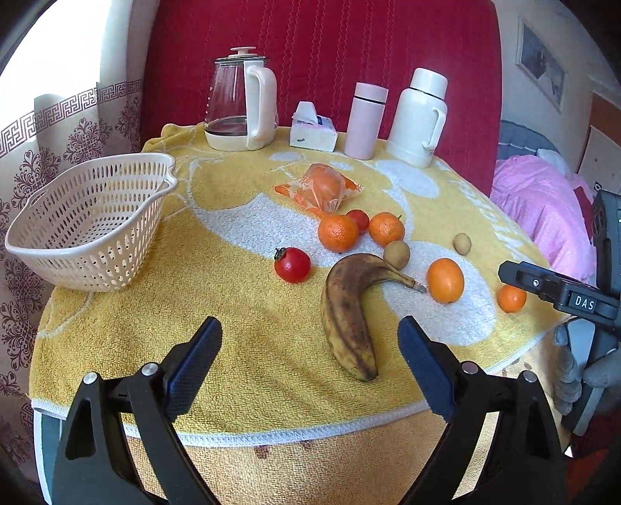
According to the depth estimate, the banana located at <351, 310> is 15.4 cm from the camera.
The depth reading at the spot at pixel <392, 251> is 21.7 cm.
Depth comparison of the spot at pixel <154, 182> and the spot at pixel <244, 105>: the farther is the spot at pixel <244, 105>.
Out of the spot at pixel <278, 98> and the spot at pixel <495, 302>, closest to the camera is the spot at pixel <495, 302>.
